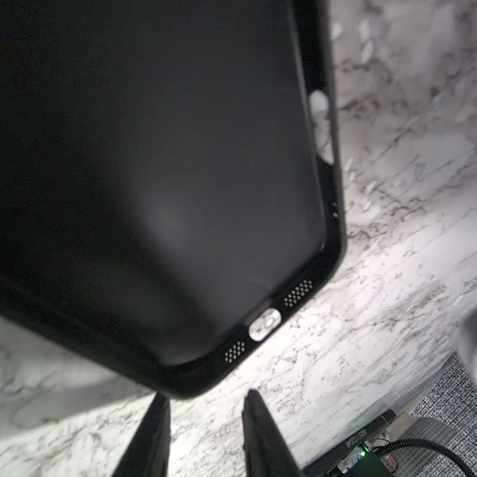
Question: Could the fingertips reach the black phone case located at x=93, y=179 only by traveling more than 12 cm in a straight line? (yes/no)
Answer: no

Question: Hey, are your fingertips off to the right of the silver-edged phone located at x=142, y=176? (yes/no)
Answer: yes

